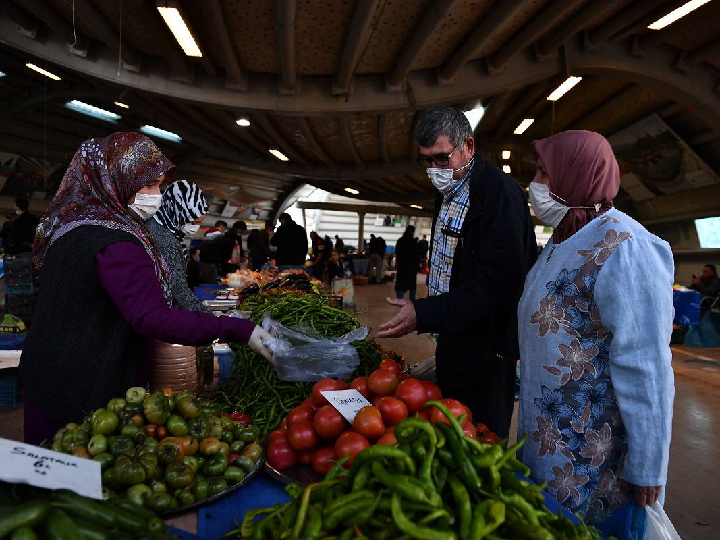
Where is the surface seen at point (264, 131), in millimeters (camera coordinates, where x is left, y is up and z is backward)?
(2250, 3267, -10884)

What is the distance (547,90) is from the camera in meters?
8.23

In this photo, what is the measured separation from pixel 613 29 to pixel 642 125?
17.5ft

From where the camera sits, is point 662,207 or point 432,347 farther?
point 662,207

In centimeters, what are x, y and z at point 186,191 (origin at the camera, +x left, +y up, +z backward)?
(137, 62, -362)

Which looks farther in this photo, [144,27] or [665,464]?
[144,27]

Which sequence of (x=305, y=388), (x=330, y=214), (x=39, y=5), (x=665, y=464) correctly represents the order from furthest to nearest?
1. (x=330, y=214)
2. (x=39, y=5)
3. (x=305, y=388)
4. (x=665, y=464)

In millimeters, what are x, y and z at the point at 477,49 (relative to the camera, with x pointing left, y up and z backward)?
(-1543, 2904, -6149)

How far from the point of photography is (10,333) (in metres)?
5.47

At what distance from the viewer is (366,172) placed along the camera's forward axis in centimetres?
1407

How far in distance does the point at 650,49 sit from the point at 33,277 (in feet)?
32.3

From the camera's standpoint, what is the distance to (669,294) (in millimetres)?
1496

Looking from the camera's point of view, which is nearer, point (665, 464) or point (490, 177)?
point (665, 464)

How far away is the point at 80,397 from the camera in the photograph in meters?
1.71

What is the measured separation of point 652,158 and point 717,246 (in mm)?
3012

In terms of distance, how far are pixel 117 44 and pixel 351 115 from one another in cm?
379

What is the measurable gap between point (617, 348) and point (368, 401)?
880 mm

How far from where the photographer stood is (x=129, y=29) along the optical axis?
6.31m

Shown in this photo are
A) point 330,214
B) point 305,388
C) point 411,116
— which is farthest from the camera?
point 330,214

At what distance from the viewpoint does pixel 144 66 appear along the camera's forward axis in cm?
756

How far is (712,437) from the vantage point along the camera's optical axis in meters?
4.58

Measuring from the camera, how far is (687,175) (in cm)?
1134

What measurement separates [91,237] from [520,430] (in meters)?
1.84
